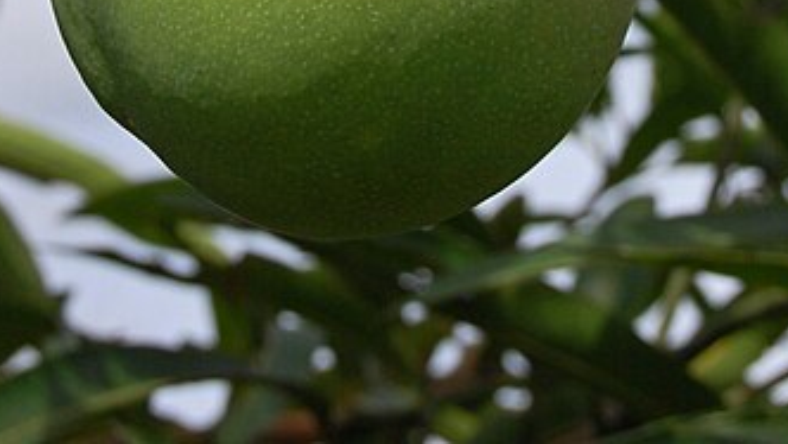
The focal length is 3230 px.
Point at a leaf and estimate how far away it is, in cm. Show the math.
Pixel: (589, 347)
Edge pixels: (445, 293), (715, 404)
Apparent size = √((715 − 445)² + (404 − 293)²) = 292 px
Physical size ≈ 8.0 cm
Depth = focal length × physical size / apparent size = 3230 × 8.0 / 292 = 88.5 cm
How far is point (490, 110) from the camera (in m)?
0.57
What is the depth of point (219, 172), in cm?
57.2
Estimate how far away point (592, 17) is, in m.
0.57
